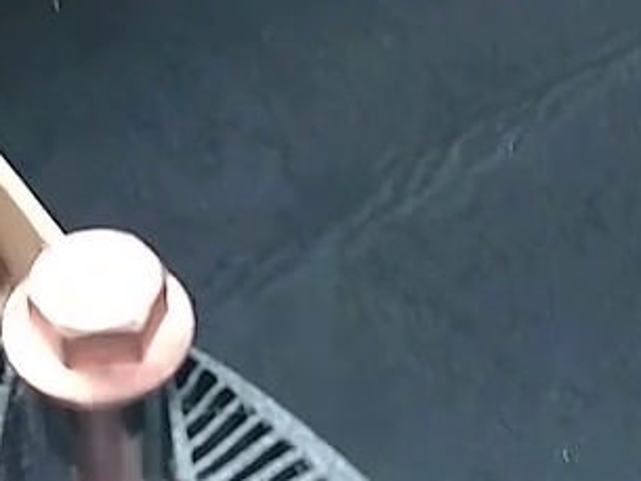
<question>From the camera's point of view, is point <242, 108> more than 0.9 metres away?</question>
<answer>no</answer>
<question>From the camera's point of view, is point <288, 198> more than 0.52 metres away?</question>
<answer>no</answer>
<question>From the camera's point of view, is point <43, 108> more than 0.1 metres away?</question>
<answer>yes</answer>
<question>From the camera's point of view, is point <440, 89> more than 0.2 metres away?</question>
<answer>yes</answer>
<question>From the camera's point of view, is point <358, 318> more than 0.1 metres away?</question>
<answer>yes</answer>
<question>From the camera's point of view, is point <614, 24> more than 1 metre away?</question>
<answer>no</answer>
